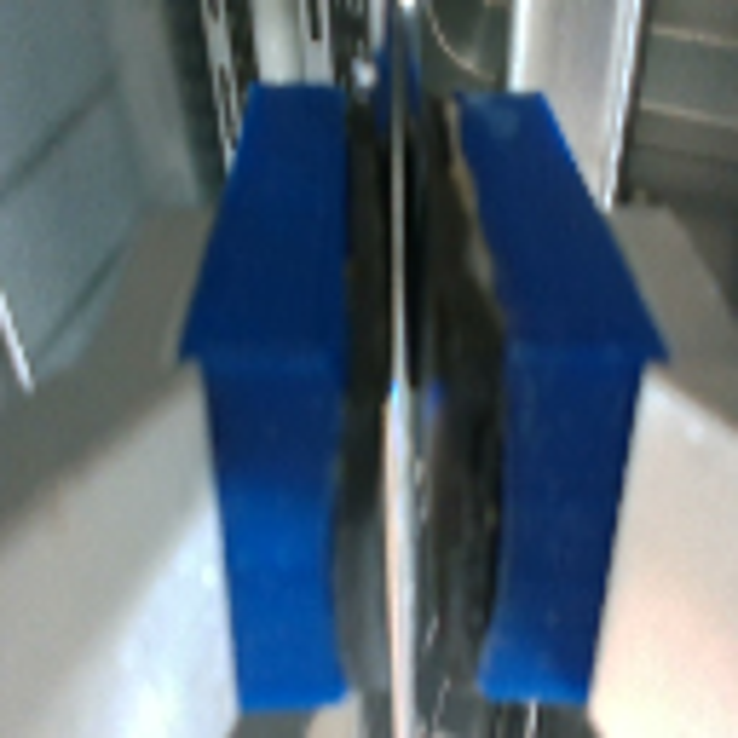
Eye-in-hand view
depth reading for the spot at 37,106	123mm.
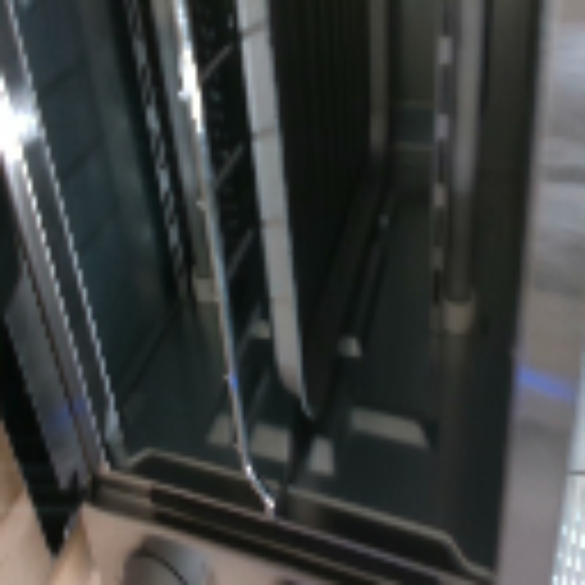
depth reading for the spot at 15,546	243mm.
